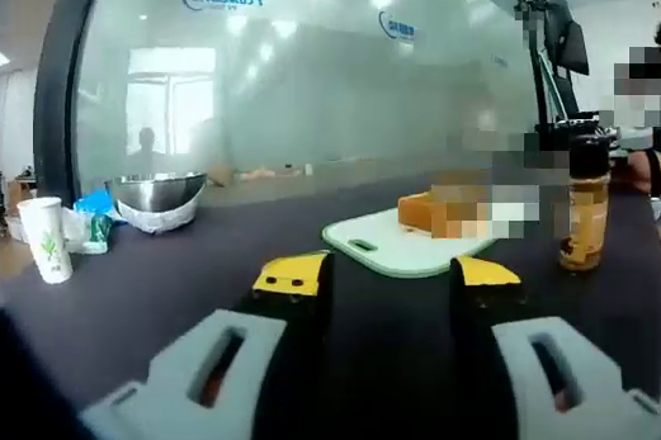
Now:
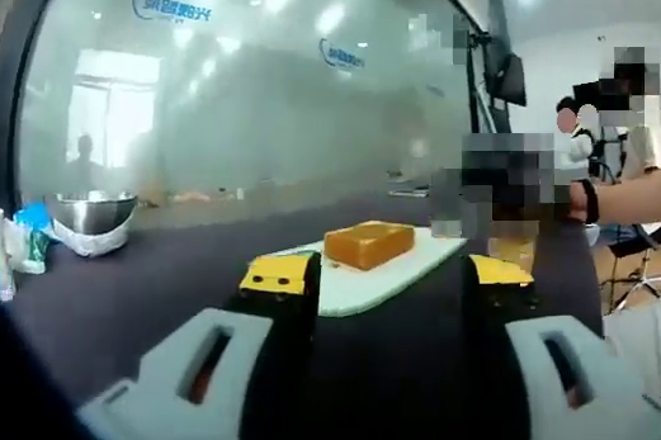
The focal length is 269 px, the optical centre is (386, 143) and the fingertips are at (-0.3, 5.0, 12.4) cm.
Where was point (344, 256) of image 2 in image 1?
[417, 221]
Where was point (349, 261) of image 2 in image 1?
[422, 226]
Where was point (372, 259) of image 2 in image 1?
[443, 224]
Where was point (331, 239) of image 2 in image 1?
[405, 204]
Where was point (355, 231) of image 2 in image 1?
[428, 196]
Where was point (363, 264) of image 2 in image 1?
[434, 229]
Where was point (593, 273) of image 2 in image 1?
[657, 248]
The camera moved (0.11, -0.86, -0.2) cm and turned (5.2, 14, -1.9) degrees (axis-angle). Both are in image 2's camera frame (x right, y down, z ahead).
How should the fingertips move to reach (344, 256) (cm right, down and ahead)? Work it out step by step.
Same point in image 1: (417, 221)
Lens distortion: small
With the camera's turn undone = (417, 221) rotated by (-5.2, -14, 1.9) degrees = (348, 249)
Disparity in y = 249 - 256 = -7 px, too small to triangulate
Estimated depth ≈ 30.7 cm
Right of the camera ≈ -5.2 cm
Down from the camera ≈ 13.9 cm
From the fingertips = (right, down, depth) - fingertips = (-5.2, 13.9, 30.7) - (-0.3, 5.0, 12.4) = (-4.9, 8.9, 18.3) cm
Is that point where the fingertips would close? no
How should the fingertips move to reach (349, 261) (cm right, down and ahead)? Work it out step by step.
Same point in image 1: (422, 226)
Lens distortion: small
With the camera's turn undone = (422, 226) rotated by (-5.2, -14, 1.9) degrees = (353, 254)
Disparity in y = 254 - 261 = -7 px, too small to triangulate
Estimated depth ≈ 30.1 cm
Right of the camera ≈ -4.5 cm
Down from the camera ≈ 14.3 cm
From the fingertips = (right, down, depth) - fingertips = (-4.5, 14.3, 30.1) - (-0.3, 5.0, 12.4) = (-4.2, 9.3, 17.7) cm
Is that point where the fingertips would close? no
